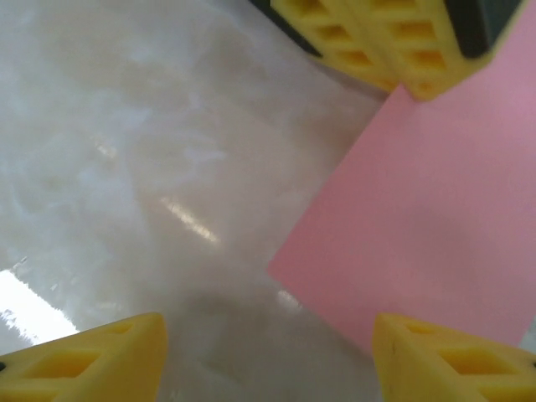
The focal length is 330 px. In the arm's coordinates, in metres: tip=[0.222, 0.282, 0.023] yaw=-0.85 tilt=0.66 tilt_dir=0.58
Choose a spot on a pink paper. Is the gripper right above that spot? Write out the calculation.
Pink paper: pixel (420, 229)
Where the gripper would land: (265, 321)
Error right in the image ≈ 0.053 m
Error up in the image ≈ 0.030 m
Image right, in the arm's axes = (cos(yaw), sin(yaw)) = (cos(-0.85), sin(-0.85)) = (0.660, -0.751)
Image up, in the arm's axes = (-sin(yaw), cos(yaw)) = (0.751, 0.660)
Move = error right × image right + error up × image up = 0.053 × (0.660, -0.751) + 0.030 × (0.751, 0.660) = (0.058, -0.020) m
New position = tip + move = (0.222, 0.282) + (0.058, -0.020) = (0.280, 0.262) m
Distance to move = √(0.058² + (-0.020)²) = 0.061 m
Lined up (within 0.02 m)? 0.061 ≥ 0.02, so no
